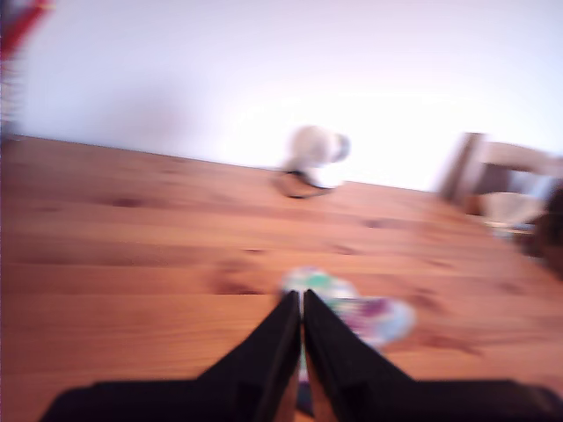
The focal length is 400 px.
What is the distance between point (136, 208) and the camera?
1.758ft

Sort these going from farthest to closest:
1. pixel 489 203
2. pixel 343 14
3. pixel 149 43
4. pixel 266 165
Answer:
pixel 489 203 → pixel 266 165 → pixel 343 14 → pixel 149 43

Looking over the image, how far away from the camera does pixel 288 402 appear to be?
0.102m

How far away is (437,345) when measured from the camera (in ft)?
1.436

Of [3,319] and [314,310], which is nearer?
[314,310]

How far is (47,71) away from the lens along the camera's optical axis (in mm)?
649

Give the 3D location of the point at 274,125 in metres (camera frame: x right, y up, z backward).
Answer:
(-0.036, 0.193, -0.818)

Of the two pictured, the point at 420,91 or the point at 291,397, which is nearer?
the point at 291,397

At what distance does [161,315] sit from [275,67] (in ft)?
1.814

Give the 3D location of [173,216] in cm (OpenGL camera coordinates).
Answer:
(-16.1, 0.3, -54.4)

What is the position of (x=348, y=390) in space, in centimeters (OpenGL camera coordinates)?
(1.0, -2.9, -6.8)

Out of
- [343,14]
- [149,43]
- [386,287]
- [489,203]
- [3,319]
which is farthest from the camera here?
[489,203]

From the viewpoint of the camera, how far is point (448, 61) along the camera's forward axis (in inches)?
34.12

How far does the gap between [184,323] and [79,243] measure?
0.529 feet

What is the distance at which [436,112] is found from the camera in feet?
3.036

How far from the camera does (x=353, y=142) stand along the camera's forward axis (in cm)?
89.8

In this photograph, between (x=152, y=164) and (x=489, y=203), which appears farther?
(x=489, y=203)

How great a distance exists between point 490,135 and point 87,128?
0.916 meters

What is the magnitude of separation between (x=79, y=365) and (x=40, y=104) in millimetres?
545

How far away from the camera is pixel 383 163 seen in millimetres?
954

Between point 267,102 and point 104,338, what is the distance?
579 mm

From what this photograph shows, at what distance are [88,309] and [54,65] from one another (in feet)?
1.604

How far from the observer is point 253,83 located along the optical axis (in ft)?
2.502
